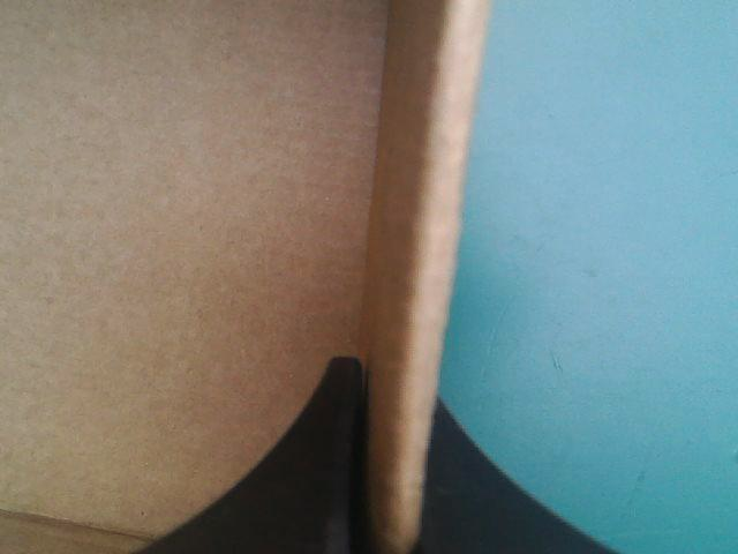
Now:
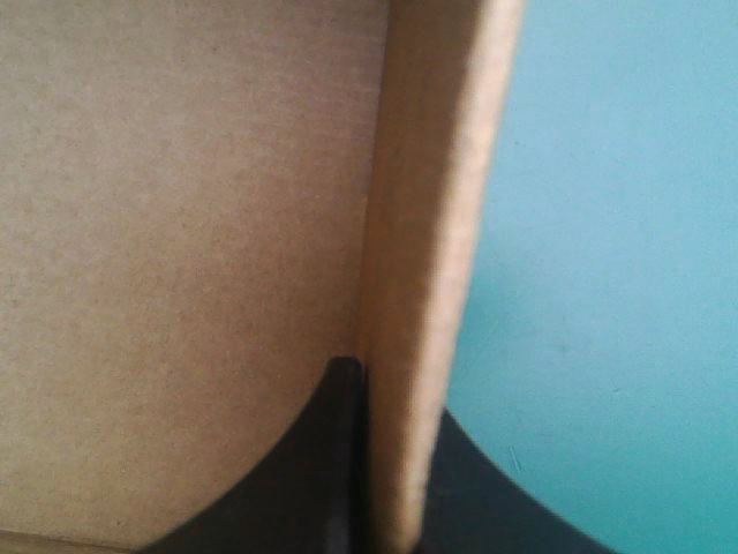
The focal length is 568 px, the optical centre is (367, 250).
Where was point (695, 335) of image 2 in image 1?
[702, 263]
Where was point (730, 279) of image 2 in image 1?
[728, 219]
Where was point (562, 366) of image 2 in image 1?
[594, 287]
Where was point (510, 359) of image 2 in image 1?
[553, 282]
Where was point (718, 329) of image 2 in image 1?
[721, 258]
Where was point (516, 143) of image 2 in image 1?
[552, 120]
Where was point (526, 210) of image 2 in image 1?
[561, 169]
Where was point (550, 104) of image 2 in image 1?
[577, 90]
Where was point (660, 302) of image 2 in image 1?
[671, 237]
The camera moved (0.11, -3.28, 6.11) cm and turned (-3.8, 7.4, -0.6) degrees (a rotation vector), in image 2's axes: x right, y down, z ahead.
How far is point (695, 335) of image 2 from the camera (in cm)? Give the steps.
In image 1: (702, 263)
Lens distortion: small
With the camera's turn undone = (702, 263) rotated by (3.8, -7.4, 0.6) degrees = (610, 229)
Disparity in y = 229 − 335 = -106 px
Pixels from centre = 229 − 250 = -21 px
Depth = (focal length × move down − pixels from centre × move ahead) ÷ disparity = (568 × (-3.28) − (-21) × 6.11) ÷ (-106) = (-1863.04 − (-128.31)) ÷ (-106) = -1734.73 ÷ (-106) = 16.4 cm
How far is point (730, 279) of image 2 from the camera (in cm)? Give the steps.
In image 1: (728, 219)
Lens distortion: small
With the camera's turn undone = (728, 219) rotated by (3.8, -7.4, 0.6) degrees = (634, 188)
Disparity in x = 634 − 730 = -96 px
Pixels from centre = 634 − 367 = 267 px
Depth = (focal length × move right − pixels from centre × move ahead) ÷ disparity = (568 × 0.11 − 267 × 6.11) ÷ (-96) = (62.48 − 1631.37) ÷ (-96) = -1568.89 ÷ (-96) = 16.3 cm
